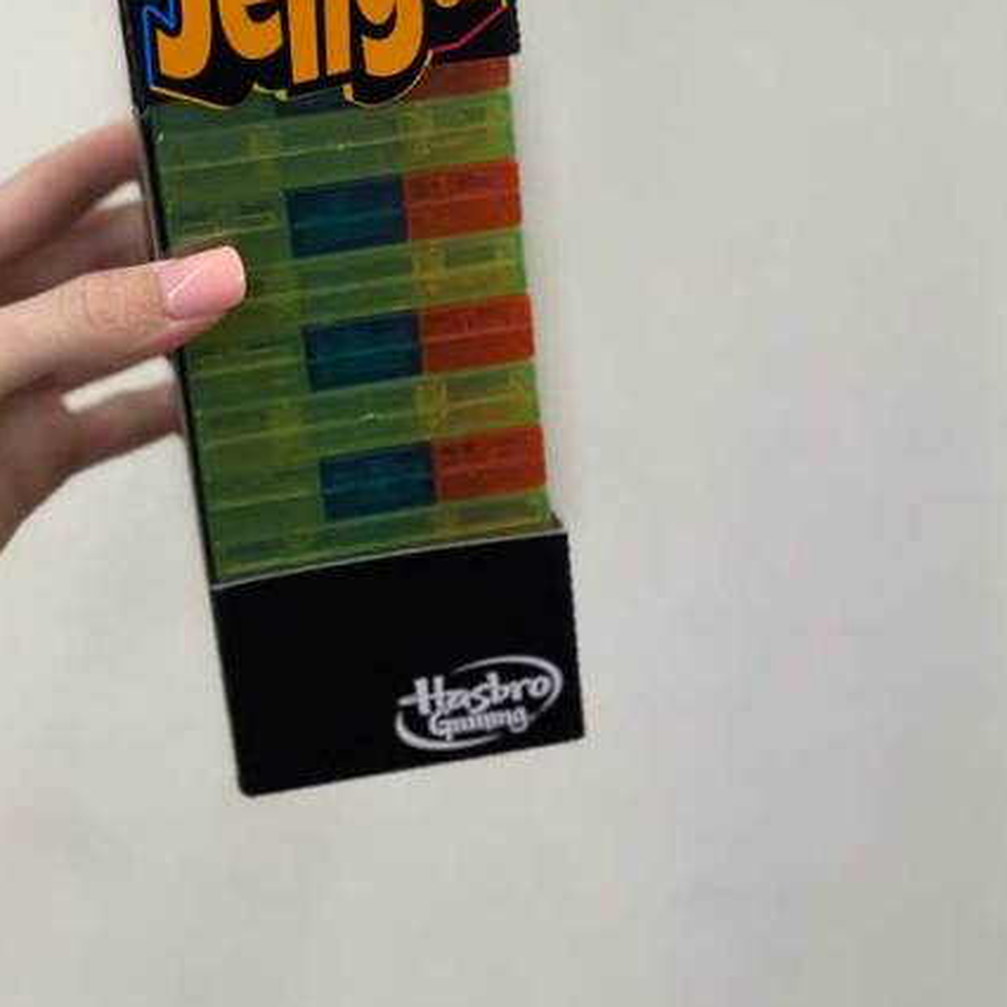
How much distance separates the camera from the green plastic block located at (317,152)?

The camera is 662 millimetres from the green plastic block located at (317,152).

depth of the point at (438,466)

701 millimetres, roughly.

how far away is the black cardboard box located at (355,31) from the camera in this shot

It's roughly 645 millimetres from the lens.

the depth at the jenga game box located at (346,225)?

About 672 millimetres.

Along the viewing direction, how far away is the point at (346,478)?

That's 699 millimetres.

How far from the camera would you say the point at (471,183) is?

The point at (471,183) sits about 670 millimetres away.

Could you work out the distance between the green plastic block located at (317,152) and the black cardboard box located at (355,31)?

30 millimetres

